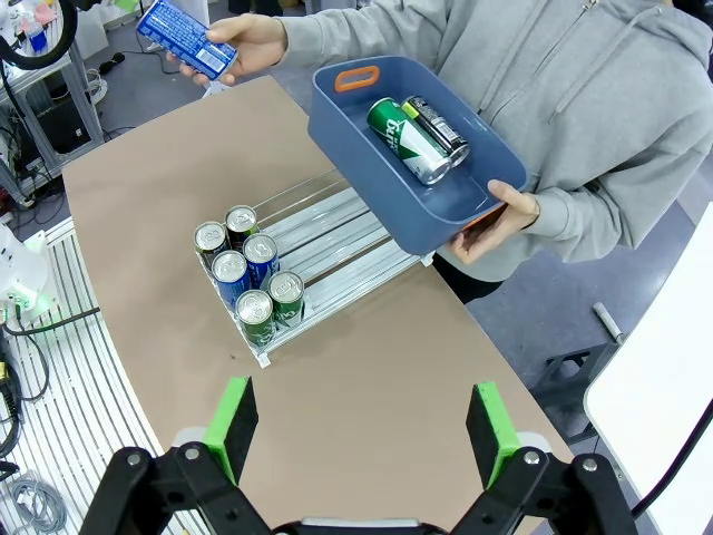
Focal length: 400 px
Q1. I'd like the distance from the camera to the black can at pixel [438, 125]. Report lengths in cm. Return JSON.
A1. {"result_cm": 52.7}

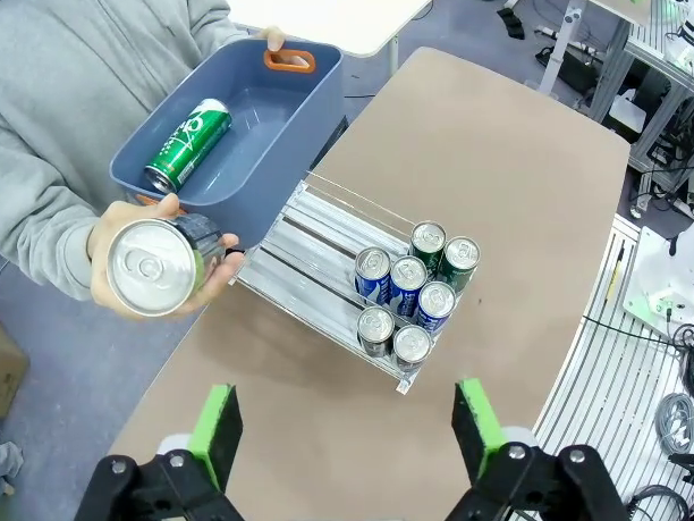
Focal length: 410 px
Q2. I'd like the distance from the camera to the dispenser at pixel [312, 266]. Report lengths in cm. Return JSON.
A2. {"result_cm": 72.4}

